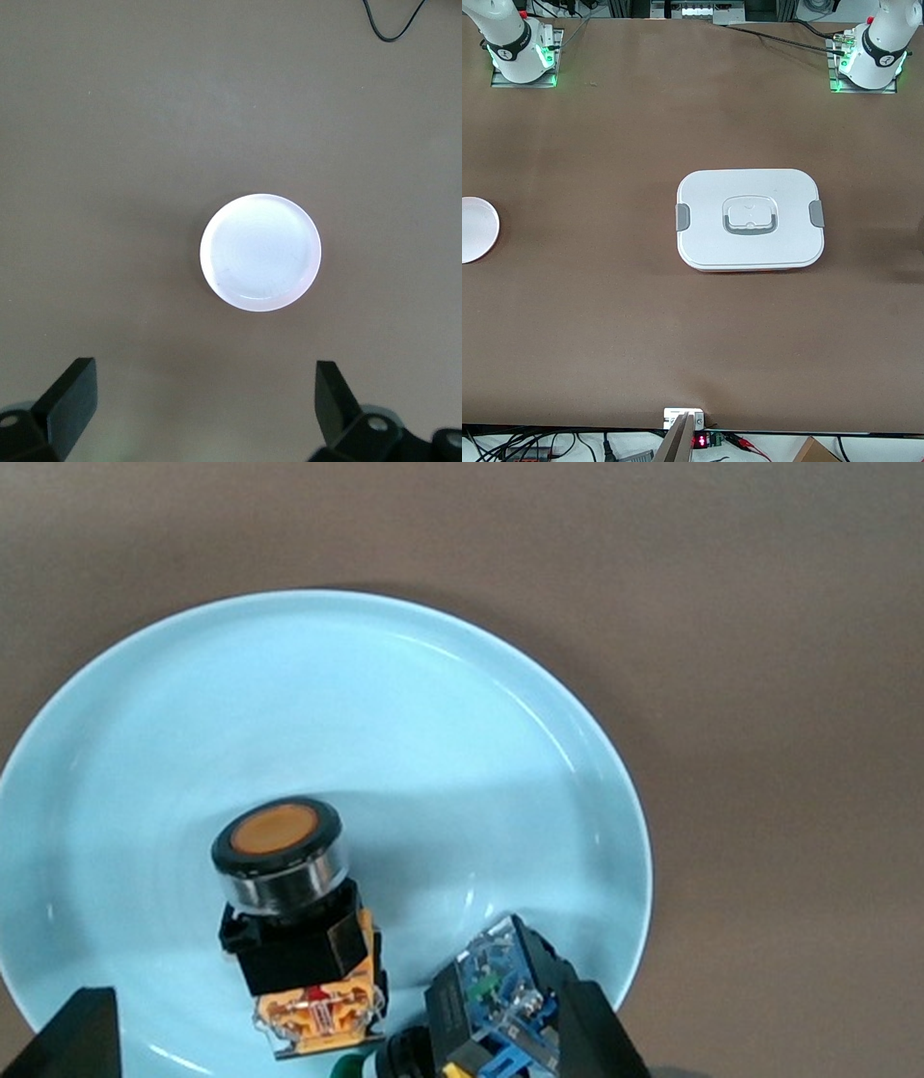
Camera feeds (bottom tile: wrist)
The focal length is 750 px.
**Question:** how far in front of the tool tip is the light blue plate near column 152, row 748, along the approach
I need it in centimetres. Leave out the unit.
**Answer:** 4.8

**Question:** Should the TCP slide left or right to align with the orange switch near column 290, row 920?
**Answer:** left

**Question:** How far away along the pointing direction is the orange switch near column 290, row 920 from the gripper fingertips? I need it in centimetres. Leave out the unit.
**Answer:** 3.1

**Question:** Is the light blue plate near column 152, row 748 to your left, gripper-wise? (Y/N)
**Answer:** Y

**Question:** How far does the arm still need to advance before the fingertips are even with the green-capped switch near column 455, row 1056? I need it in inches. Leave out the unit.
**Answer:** 1.5

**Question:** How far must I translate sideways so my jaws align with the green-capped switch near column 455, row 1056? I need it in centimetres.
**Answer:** 2.8 right

